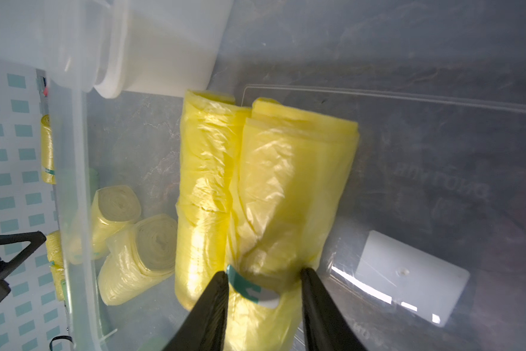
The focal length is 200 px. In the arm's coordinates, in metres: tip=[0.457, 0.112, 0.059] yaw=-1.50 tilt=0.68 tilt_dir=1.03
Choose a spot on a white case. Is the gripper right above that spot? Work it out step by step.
White case: at (167, 46)
Going straight down, the gripper lands at: (264, 287)
Error right in the picture ≈ -0.070 m
Error up in the picture ≈ 0.119 m
Picture right, in the arm's axes = (cos(yaw), sin(yaw)) = (cos(-1.50), sin(-1.50)) = (0.071, -0.997)
Picture up, in the arm's axes = (-sin(yaw), cos(yaw)) = (0.997, 0.071)
Move = error right × picture right + error up × picture up = -0.070 × (0.071, -0.997) + 0.119 × (0.997, 0.071) = (0.114, 0.078) m
Target = tip + move = (0.457, 0.112) + (0.114, 0.078) = (0.571, 0.190) m
Distance to move = √(0.114² + 0.078²) = 0.138 m
Lined up (within 0.02 m)? 0.138 ≥ 0.02, so no
